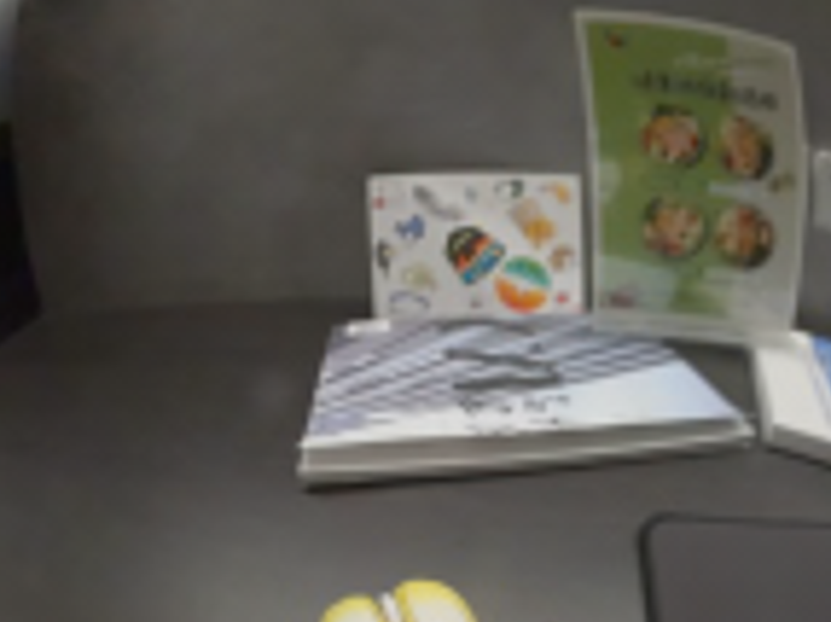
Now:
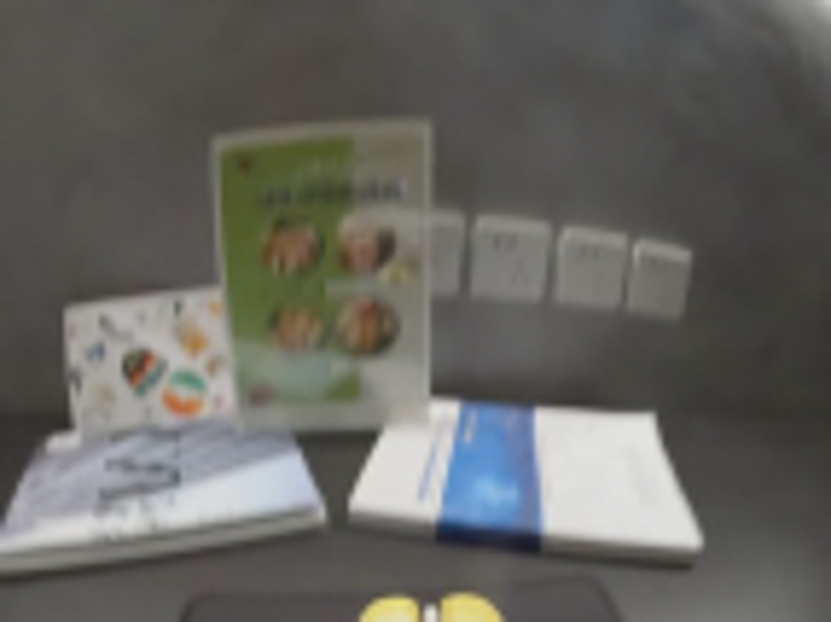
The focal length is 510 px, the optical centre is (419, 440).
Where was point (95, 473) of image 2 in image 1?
[435, 363]
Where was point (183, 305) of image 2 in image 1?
[523, 187]
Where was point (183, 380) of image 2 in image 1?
[521, 270]
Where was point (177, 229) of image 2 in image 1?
[513, 105]
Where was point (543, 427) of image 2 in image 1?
out of view
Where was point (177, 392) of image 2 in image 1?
[513, 283]
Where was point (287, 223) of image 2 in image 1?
[668, 111]
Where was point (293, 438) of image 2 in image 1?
[668, 346]
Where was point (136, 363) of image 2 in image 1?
[464, 244]
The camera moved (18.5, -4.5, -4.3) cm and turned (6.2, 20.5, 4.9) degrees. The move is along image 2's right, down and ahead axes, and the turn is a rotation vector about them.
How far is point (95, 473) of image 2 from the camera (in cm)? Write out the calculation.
In image 1: (435, 363)
Lens distortion: too large to triangulate
Depth ~ 42.5 cm
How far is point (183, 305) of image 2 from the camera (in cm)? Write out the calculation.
In image 1: (523, 187)
Lens distortion: too large to triangulate
Depth ~ 52.1 cm
